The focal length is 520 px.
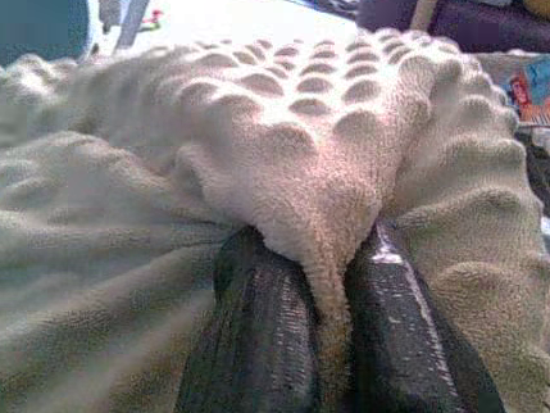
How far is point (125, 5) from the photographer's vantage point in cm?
65.1

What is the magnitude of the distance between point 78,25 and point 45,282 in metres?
0.675

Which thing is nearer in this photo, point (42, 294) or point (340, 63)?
point (42, 294)

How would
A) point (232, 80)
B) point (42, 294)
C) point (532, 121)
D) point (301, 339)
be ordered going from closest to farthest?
1. point (301, 339)
2. point (42, 294)
3. point (232, 80)
4. point (532, 121)

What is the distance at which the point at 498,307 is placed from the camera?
9.1 centimetres

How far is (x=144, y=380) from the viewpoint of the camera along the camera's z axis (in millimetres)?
89

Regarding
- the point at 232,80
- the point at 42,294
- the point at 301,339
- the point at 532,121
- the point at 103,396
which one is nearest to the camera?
the point at 301,339

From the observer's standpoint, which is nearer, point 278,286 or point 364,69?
point 278,286

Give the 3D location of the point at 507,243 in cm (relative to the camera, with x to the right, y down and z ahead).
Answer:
(4.7, 0.7, 10.5)

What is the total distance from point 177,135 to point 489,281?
7.4 centimetres

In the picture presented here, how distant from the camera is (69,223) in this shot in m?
0.117

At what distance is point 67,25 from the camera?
686mm

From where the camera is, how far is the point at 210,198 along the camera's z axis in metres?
0.096

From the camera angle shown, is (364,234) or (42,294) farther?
(42,294)

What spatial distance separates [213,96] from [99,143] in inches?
1.49

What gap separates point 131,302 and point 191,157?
0.031 meters

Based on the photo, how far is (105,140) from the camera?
0.147m

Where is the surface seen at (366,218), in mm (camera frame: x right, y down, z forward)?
(14, 2, 79)

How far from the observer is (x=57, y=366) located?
0.294 ft

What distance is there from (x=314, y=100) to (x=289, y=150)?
0.112ft

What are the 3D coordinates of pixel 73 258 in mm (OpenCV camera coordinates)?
(-42, 11, 109)

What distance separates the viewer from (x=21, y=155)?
14.6 cm

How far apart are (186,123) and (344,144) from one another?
0.132ft
